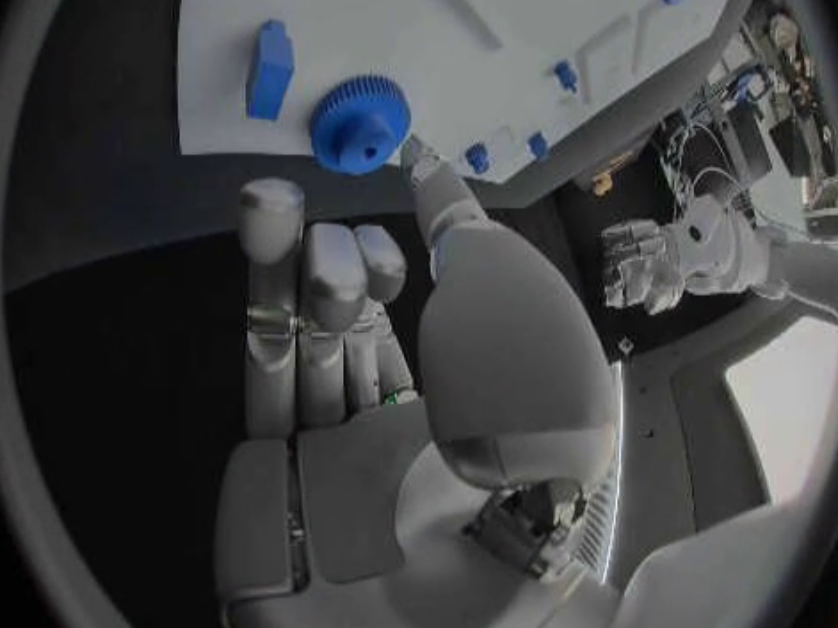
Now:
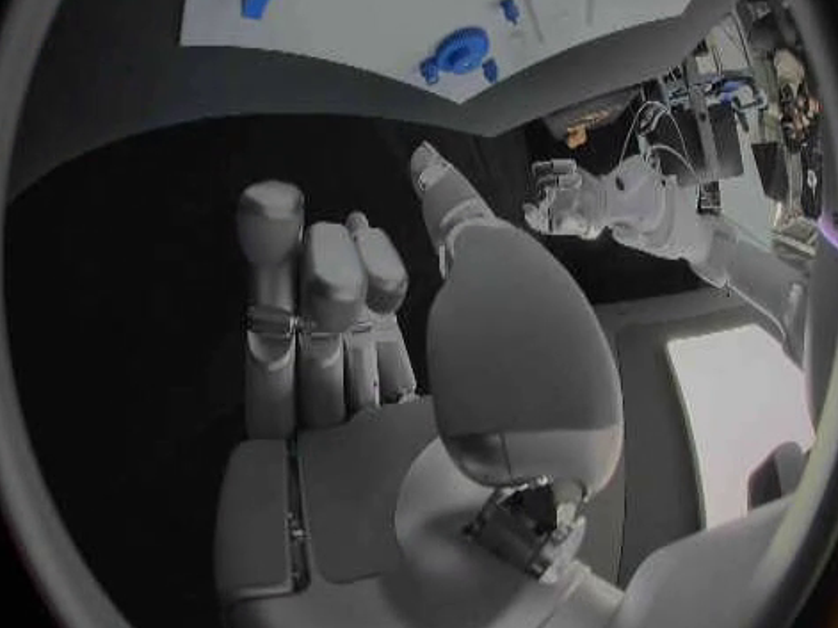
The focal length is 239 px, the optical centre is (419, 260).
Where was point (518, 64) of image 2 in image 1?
[563, 131]
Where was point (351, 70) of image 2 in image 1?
[390, 168]
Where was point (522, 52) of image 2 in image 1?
[568, 117]
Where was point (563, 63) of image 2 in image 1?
[603, 118]
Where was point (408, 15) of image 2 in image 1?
[457, 96]
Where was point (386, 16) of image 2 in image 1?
[433, 101]
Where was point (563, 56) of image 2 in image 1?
[604, 111]
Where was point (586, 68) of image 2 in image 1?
[623, 117]
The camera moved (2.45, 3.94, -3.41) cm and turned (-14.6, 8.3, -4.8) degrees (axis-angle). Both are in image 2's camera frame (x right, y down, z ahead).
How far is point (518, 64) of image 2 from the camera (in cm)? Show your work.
In image 1: (563, 131)
Lens distortion: too large to triangulate
Depth ≈ 28.4 cm
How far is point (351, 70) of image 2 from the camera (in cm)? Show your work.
In image 1: (390, 168)
Lens distortion: too large to triangulate
Depth ≈ 21.0 cm
